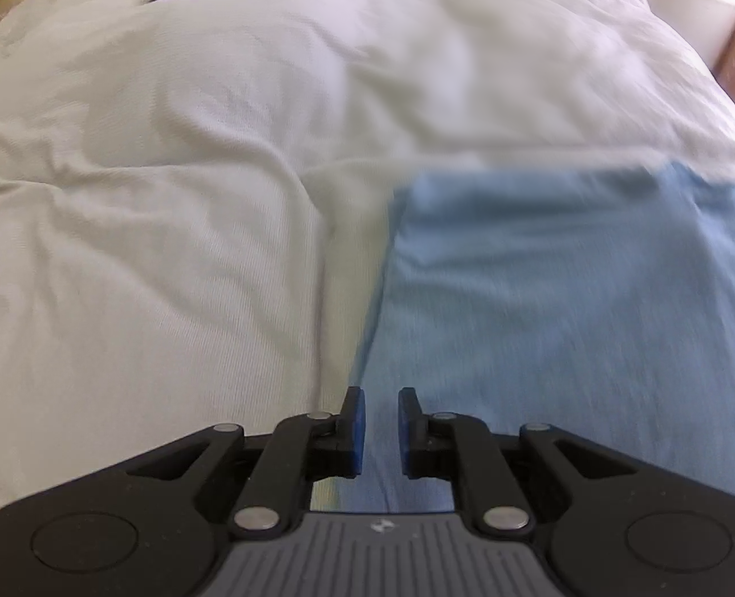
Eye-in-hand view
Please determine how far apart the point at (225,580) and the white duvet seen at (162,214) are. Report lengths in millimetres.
285
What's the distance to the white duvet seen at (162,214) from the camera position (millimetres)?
281
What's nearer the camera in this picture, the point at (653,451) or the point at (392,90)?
point at (653,451)
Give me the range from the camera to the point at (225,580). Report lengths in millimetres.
47
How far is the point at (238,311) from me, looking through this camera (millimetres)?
234
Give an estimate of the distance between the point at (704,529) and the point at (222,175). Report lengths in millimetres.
313
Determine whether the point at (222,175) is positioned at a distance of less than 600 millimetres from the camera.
Yes.
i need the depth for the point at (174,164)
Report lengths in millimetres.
296
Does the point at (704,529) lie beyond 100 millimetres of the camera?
No.
